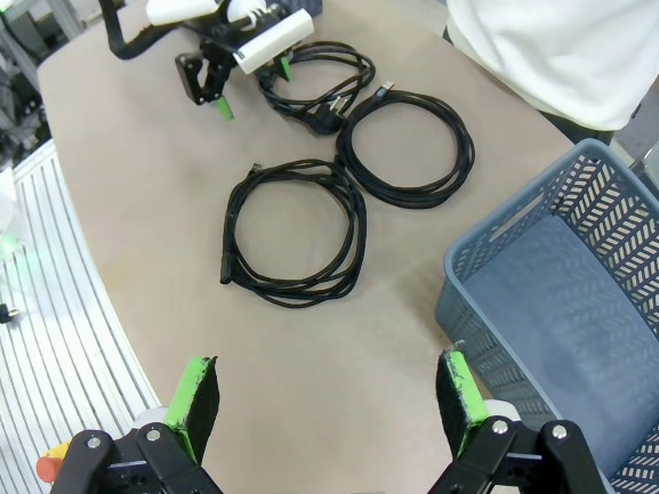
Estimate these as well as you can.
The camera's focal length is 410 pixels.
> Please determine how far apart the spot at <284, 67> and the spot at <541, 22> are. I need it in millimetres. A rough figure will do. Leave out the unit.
332
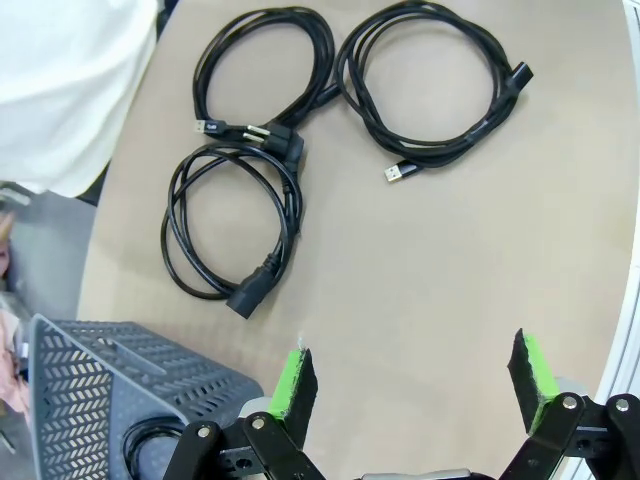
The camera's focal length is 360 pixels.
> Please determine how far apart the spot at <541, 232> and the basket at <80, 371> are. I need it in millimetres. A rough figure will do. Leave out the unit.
487
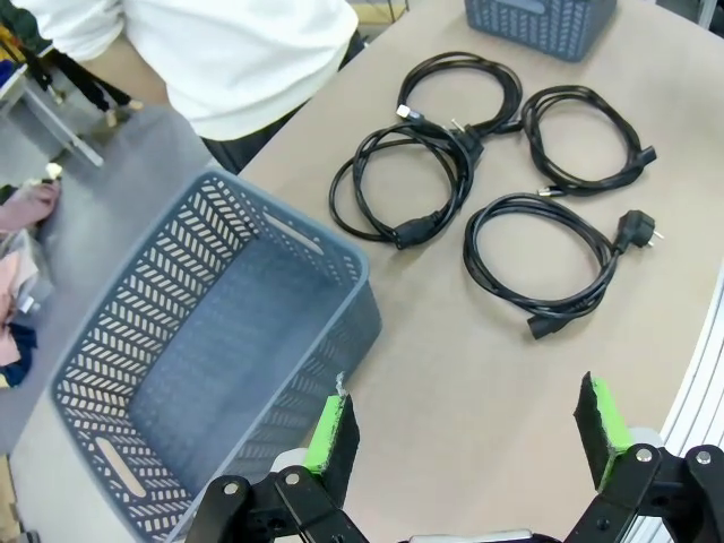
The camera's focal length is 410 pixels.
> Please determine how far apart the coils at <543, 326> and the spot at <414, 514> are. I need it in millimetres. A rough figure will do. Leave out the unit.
211
